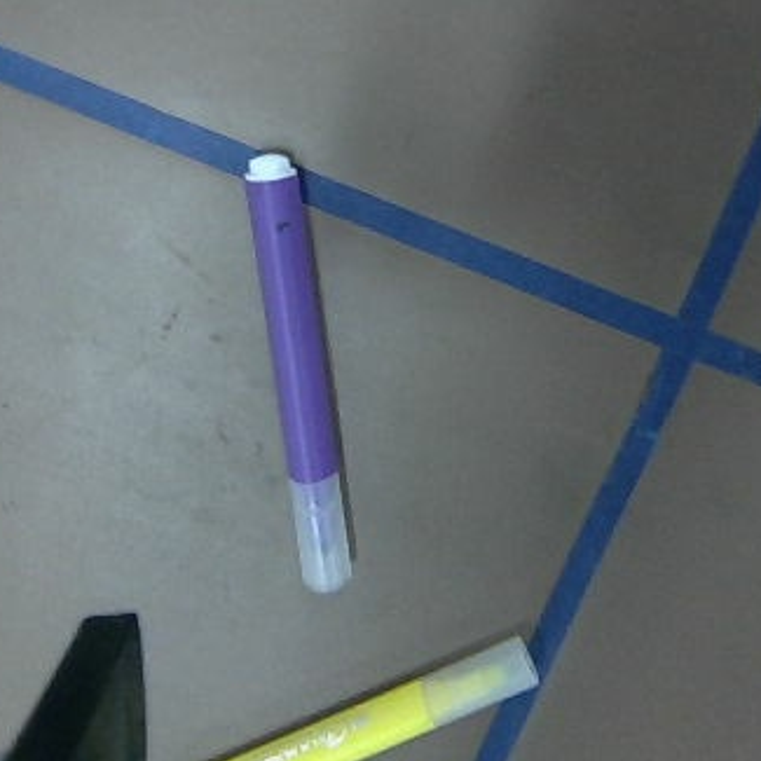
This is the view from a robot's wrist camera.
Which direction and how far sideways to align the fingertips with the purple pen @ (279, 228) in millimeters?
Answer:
41 to the left
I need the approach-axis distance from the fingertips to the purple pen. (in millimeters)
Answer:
146
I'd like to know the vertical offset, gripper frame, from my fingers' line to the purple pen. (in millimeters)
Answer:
46 up
